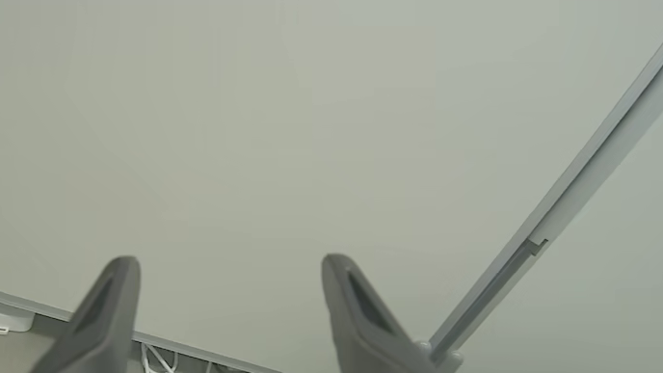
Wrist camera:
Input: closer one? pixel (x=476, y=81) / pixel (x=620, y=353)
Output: Pixel (x=476, y=81).
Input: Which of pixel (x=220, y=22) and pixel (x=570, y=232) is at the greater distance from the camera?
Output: Pixel (x=570, y=232).
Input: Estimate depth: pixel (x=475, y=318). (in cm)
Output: 89.8 centimeters.
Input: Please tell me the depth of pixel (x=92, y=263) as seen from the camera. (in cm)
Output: 66.6 centimeters.
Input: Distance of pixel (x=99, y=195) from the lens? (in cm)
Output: 63.1 centimeters.
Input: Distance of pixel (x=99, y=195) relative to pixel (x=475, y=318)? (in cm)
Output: 69.0 centimeters.
